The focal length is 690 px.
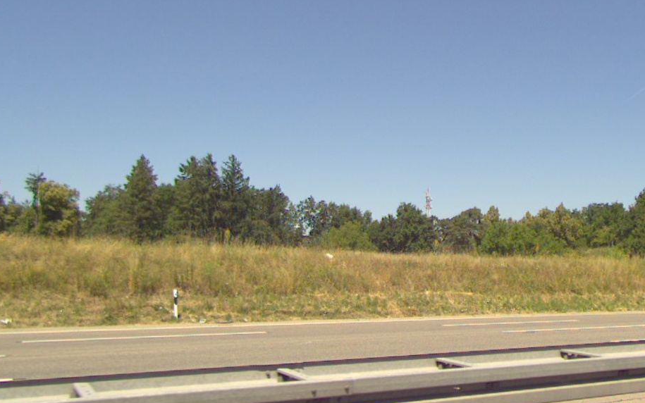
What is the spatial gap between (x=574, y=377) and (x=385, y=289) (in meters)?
24.3

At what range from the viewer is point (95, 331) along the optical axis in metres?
18.4

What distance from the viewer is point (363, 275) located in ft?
96.0

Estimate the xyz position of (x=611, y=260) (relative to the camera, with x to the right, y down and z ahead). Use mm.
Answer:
(16119, 3133, 37035)

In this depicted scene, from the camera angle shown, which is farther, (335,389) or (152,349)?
(152,349)

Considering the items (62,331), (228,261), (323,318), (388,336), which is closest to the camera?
(388,336)

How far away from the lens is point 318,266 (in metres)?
29.0

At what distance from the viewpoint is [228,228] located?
29512 mm

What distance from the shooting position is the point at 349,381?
4252mm

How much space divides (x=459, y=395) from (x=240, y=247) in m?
24.5

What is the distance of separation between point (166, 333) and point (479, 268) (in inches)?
747

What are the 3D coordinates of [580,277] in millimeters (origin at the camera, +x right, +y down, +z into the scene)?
(13358, 3777, 34530)

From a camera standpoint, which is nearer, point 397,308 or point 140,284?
point 140,284

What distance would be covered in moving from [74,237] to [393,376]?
2484 centimetres

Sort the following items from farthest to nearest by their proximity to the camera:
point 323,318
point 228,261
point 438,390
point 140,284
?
point 228,261 > point 140,284 > point 323,318 > point 438,390

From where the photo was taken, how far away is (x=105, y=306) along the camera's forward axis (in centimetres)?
2393

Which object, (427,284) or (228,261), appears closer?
(228,261)

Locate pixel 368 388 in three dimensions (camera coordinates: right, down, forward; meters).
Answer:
(0.30, 1.15, 4.38)

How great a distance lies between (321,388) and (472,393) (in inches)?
46.2

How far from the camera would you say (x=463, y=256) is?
33.3 meters

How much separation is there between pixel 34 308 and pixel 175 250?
229 inches

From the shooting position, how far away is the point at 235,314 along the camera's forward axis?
24952mm

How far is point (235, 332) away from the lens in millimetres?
17481
